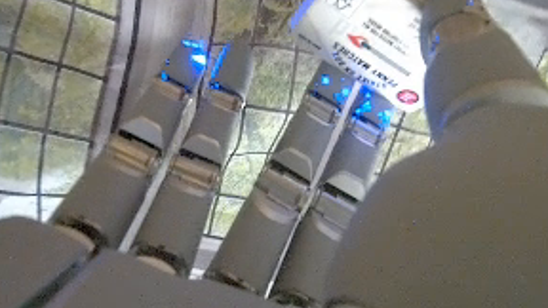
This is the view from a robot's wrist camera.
In this picture, how far from the camera is the point at (x=118, y=46)?
Answer:
51.3 centimetres
In this picture, how far from the camera is the point at (x=23, y=185)?
Answer:
47.7 centimetres
In this picture, how far from the camera is the point at (x=58, y=101)?
Answer:
47.7 centimetres
